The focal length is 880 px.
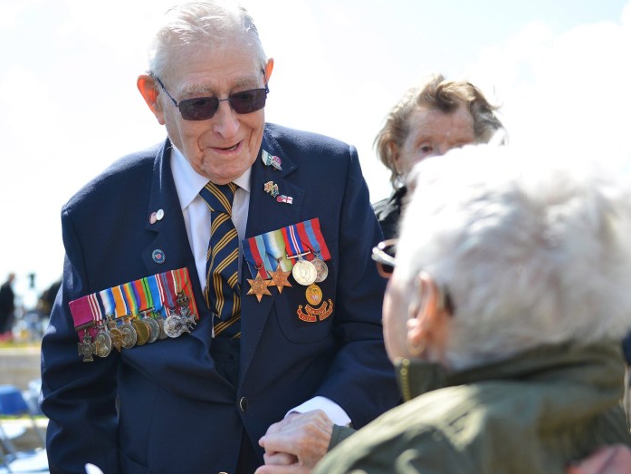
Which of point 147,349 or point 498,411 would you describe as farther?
point 147,349

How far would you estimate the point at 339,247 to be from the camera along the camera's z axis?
272 centimetres

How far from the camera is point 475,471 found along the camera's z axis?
1291 millimetres

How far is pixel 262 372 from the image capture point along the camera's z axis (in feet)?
8.22

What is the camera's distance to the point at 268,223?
2664mm

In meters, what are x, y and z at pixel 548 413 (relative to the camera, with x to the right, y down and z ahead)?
(0.36, 0.27, 1.35)

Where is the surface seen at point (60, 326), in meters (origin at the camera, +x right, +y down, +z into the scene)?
(-0.77, 0.27, 2.64)

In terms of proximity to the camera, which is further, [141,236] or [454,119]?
[454,119]

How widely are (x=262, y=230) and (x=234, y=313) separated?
0.26m

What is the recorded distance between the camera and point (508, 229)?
4.53 feet

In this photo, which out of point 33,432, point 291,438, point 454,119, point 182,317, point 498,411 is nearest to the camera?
point 498,411

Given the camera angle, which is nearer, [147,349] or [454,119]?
[147,349]

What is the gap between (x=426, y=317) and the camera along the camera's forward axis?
1.45 m

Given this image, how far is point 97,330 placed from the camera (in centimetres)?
260

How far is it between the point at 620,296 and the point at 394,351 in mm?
419

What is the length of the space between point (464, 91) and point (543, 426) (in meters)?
2.43

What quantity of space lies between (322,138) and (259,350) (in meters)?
0.77

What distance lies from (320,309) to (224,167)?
0.51 meters

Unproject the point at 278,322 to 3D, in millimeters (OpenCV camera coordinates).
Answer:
(-108, 246, 2545)

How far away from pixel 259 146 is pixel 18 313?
72.2ft

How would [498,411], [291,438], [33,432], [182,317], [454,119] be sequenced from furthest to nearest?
[33,432]
[454,119]
[182,317]
[291,438]
[498,411]

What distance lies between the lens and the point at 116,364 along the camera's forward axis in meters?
2.70

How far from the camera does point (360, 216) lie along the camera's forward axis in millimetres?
2765
